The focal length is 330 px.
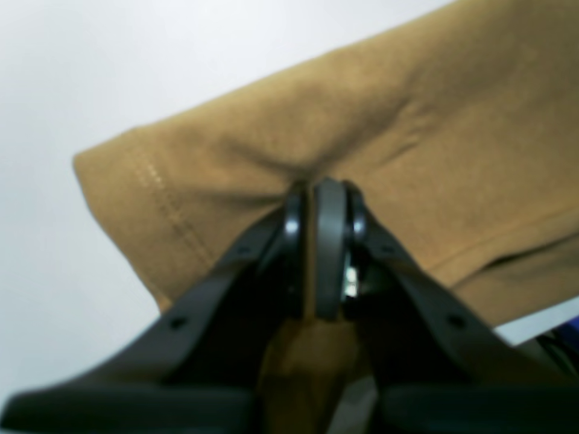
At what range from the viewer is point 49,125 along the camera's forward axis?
5.07 inches

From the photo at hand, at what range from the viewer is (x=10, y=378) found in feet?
0.499

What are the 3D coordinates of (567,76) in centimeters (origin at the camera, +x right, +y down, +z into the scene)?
(11.8, -6.0, 12.7)

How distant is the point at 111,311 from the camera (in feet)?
0.481

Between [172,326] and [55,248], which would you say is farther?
[55,248]

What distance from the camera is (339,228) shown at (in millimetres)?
99

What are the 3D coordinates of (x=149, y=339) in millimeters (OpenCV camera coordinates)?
(-26, 23, 63)

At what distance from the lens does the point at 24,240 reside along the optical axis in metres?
0.138

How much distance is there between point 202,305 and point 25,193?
0.351 feet

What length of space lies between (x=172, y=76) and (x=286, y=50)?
0.044 meters

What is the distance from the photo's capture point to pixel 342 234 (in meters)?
0.099

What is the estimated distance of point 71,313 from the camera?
14.6 cm

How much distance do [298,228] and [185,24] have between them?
87 mm

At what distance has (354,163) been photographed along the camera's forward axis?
133 millimetres

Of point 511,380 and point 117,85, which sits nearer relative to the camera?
point 511,380

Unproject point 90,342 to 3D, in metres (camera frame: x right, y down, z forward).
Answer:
(-0.086, 0.055, 0.150)

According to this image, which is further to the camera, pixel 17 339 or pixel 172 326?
pixel 17 339

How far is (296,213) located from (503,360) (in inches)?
2.51

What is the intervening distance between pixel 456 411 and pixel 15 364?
0.182 metres

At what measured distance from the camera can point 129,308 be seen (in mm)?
147
